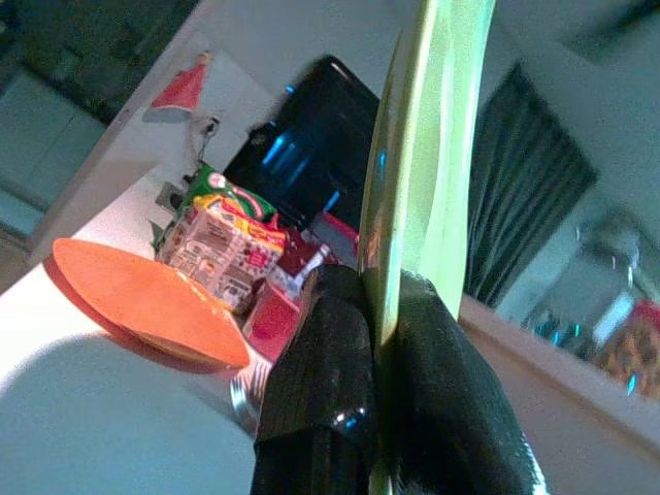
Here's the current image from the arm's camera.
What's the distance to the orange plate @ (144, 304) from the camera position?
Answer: 461 mm.
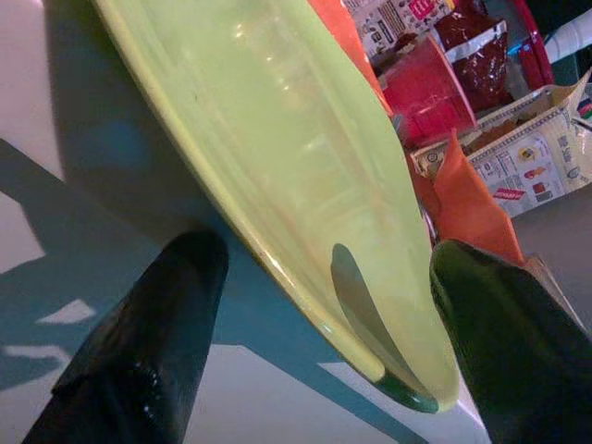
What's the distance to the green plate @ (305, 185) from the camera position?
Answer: 141 mm.
